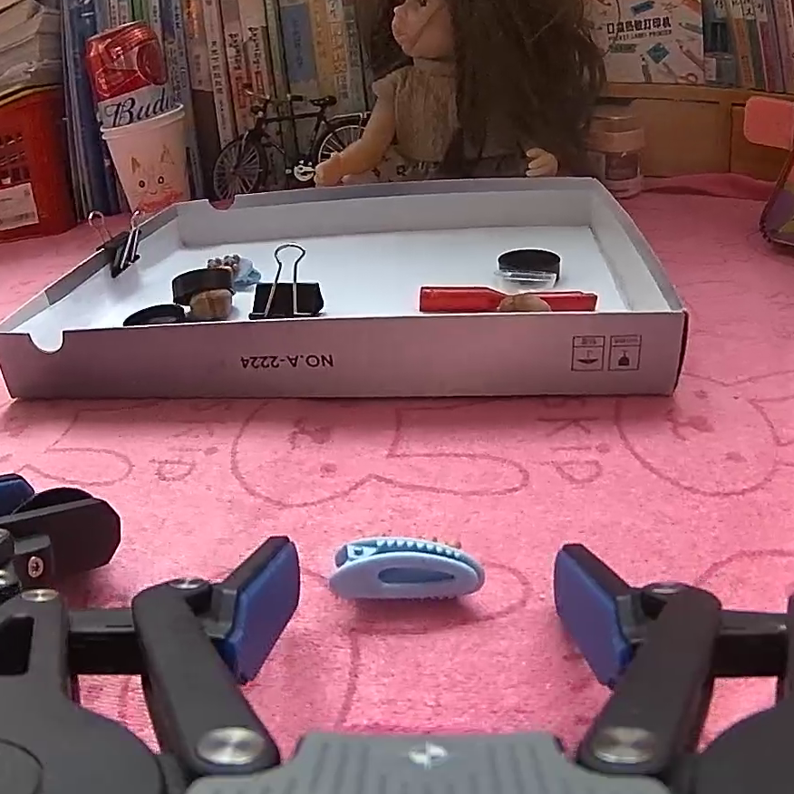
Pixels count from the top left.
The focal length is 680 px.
[request] Which is nearer to us in this shot, the light blue hair clip at <407, 582> or the box lid at <348, 365>?
[reply] The light blue hair clip
[request] Can you estimate how long the light blue hair clip at <407, 582> is?
[reply] Approximately 1.5 inches
